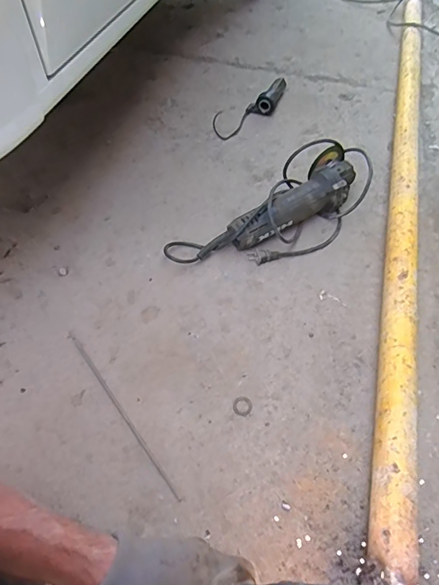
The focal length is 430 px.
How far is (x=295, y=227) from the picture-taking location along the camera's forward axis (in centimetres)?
79.3

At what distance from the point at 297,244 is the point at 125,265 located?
1.000 ft

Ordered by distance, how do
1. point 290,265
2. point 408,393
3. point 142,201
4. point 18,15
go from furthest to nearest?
point 142,201 > point 290,265 > point 408,393 > point 18,15

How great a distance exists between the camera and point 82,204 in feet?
2.79

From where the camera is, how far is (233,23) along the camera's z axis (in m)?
1.40

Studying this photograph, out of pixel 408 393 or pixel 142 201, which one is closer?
pixel 408 393

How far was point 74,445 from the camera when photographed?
55.1 cm

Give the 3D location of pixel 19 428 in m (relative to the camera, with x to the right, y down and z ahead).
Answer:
(-0.262, 0.179, 0.569)

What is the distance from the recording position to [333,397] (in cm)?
58.9

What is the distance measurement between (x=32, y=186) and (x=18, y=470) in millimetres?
578

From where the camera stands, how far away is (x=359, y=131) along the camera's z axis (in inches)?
40.13

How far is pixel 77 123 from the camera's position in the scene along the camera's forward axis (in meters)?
1.04

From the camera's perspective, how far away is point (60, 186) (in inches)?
35.02

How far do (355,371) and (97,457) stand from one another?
0.36 meters

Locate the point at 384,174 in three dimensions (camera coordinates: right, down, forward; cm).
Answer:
(34.7, -24.8, 90.9)

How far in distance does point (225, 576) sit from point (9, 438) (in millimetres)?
343

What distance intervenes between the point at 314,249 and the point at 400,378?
0.29 meters

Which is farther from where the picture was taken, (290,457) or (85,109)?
(85,109)

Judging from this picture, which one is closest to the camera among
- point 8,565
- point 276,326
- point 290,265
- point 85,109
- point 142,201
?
point 8,565

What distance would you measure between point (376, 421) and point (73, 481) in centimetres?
37.8

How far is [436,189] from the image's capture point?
869 millimetres

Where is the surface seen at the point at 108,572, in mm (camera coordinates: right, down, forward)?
(-88, 222, 343)

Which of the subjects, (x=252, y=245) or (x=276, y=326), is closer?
(x=276, y=326)
